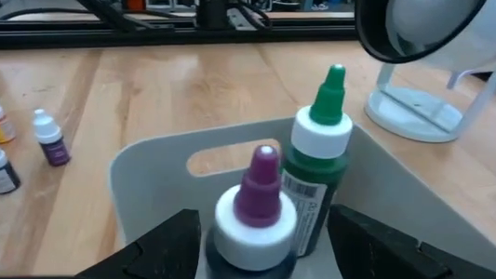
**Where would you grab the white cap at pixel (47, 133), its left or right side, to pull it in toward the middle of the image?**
right

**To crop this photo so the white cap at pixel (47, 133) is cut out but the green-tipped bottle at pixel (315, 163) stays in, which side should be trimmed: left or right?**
left

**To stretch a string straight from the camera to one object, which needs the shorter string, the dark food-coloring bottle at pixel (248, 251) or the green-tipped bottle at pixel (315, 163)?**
the dark food-coloring bottle

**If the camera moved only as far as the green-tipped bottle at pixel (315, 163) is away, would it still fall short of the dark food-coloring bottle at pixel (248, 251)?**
no

